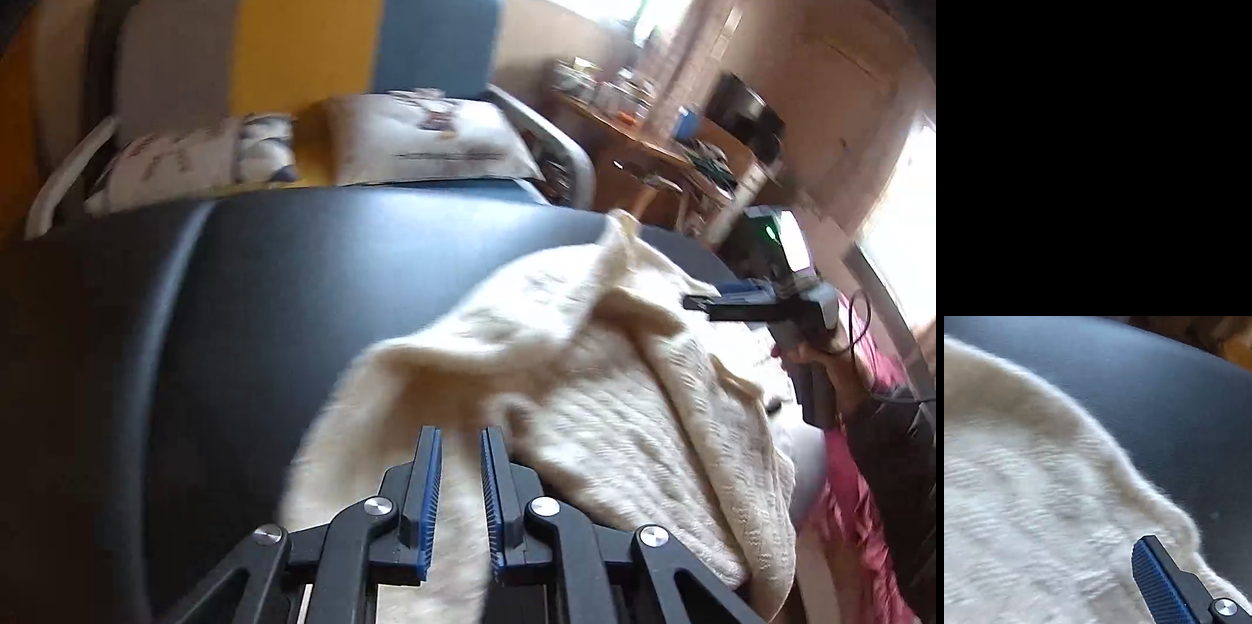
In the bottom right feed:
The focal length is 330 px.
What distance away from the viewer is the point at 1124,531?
18.8 centimetres

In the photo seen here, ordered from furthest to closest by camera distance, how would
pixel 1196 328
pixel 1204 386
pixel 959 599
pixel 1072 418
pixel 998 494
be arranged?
pixel 1196 328
pixel 1204 386
pixel 1072 418
pixel 998 494
pixel 959 599

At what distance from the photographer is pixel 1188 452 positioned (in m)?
0.248

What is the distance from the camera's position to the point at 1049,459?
0.189 m

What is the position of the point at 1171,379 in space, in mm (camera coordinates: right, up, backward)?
(67, 77, -275)

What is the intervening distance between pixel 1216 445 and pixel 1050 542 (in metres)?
0.168

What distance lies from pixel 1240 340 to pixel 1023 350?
1001 millimetres

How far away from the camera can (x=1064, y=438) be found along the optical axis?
195 millimetres

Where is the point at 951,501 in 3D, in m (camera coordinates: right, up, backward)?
(-0.077, -0.017, -0.159)

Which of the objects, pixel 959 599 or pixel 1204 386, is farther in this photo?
pixel 1204 386

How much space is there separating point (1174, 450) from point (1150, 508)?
6.5cm

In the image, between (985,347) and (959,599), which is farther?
(985,347)

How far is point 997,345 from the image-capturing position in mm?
222

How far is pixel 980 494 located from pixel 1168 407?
16.5 cm

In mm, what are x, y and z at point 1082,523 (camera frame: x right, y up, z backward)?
(-8, -30, -182)

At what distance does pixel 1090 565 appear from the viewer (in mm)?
173

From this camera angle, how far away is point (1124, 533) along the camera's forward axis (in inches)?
7.38

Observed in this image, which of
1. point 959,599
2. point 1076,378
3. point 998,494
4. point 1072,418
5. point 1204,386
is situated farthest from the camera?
point 1204,386

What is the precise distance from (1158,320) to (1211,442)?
0.885 m

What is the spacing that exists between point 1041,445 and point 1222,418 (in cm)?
17.9

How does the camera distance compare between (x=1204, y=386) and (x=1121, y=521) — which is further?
(x=1204, y=386)

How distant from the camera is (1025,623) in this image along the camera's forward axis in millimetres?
146

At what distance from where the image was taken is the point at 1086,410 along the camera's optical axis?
226 millimetres
